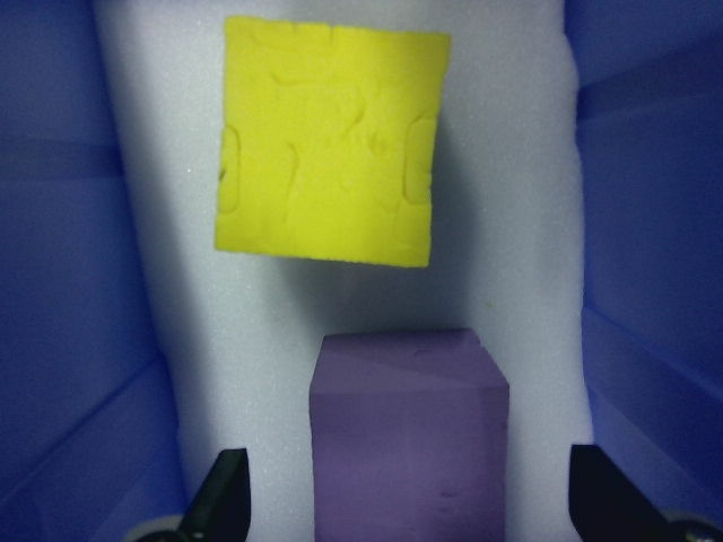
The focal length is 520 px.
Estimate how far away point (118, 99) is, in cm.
18.9
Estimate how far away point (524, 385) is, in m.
0.206
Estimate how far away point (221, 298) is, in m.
0.201
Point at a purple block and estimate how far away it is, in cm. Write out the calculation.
Position in the image: (409, 439)
Opposite edges: (312, 435), (507, 435)
Size in the image = 507 - 312 = 195 px
Actual size ≈ 5.5 cm
Depth = focal length * actual size / size in the image = 520 * 5.5 / 195 = 14.7 cm
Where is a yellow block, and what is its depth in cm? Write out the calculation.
Position in the image: (328, 142)
Opposite edges: (318, 259), (338, 25)
Size in the image = sqrt((338 - 318)^2 + (259 - 25)^2) = 235 px
Actual size ≈ 5.9 cm
Depth = focal length * actual size / size in the image = 520 * 5.9 / 235 = 13.1 cm
